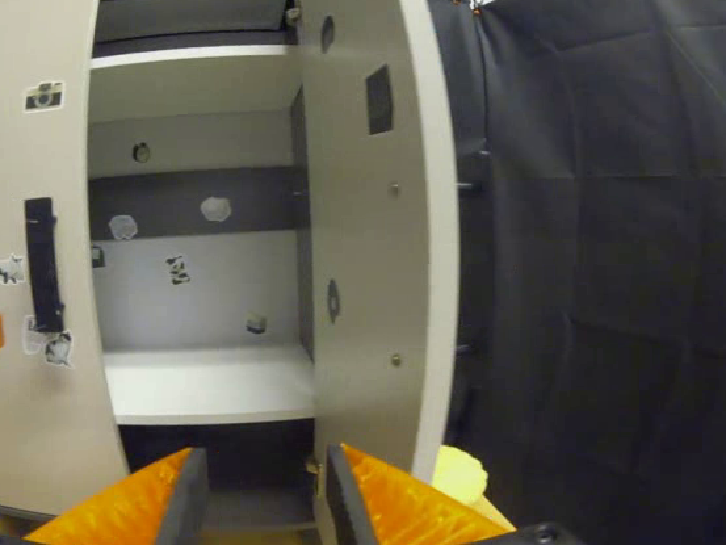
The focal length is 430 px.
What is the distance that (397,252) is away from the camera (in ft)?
0.740

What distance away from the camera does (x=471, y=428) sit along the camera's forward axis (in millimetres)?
1192

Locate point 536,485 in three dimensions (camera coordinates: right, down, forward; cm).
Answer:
(53.5, 67.0, 99.4)

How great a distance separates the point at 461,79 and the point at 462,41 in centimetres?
16.1

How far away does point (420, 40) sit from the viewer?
6.74 inches

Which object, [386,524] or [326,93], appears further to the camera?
[326,93]

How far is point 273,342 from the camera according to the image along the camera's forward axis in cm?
74.0

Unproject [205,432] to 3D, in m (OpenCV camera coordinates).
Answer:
(-0.288, 0.357, 0.718)

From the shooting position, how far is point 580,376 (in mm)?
934

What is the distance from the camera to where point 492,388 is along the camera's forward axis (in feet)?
3.754

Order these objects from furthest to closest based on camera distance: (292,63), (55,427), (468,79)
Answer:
(468,79)
(292,63)
(55,427)

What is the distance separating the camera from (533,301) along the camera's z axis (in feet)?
3.469

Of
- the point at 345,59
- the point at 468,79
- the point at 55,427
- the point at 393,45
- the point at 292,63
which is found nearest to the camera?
the point at 393,45

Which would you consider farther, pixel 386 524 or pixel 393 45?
pixel 393 45

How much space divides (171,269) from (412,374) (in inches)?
23.32

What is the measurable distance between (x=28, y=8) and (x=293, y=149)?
503mm

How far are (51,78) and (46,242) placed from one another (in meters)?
0.208

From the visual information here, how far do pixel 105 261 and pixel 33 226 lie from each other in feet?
1.229

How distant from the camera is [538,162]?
1.025 metres

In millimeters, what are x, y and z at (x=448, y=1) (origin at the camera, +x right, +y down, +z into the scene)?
(336, -959, 1075)

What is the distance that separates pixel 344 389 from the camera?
346 mm

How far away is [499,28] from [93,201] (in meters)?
1.240

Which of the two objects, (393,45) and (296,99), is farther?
(296,99)
